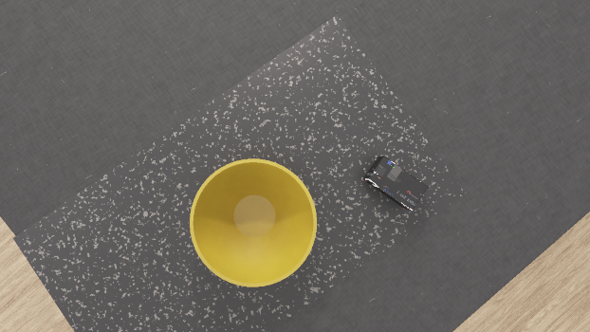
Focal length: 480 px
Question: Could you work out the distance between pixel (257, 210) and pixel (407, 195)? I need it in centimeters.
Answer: 21.5

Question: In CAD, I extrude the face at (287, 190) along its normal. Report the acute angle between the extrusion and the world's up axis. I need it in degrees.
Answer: 57

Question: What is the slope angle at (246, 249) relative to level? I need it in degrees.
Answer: 48

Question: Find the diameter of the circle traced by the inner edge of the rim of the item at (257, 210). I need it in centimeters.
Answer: 15.8

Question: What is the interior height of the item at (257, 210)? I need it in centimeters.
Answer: 8.1

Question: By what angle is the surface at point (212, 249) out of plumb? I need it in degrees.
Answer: 26

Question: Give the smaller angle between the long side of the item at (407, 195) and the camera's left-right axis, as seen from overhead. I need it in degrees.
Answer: 35

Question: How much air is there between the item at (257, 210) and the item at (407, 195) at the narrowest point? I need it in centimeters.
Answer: 9.4

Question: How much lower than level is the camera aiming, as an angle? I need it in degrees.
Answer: 86

